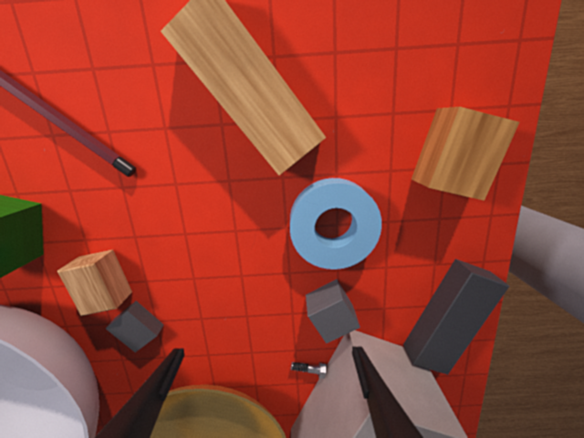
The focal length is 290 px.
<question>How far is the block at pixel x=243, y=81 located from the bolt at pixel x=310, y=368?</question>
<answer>Roughly 24.7 cm.</answer>
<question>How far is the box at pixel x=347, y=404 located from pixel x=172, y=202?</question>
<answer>Roughly 20.6 cm.</answer>
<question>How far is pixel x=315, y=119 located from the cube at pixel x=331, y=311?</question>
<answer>Roughly 14.6 cm.</answer>
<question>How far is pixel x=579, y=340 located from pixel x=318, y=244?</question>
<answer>Roughly 155.4 cm.</answer>
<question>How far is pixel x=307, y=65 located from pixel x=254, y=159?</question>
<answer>Roughly 7.4 cm.</answer>
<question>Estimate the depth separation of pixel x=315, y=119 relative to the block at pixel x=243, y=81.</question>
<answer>3.3 cm behind.</answer>
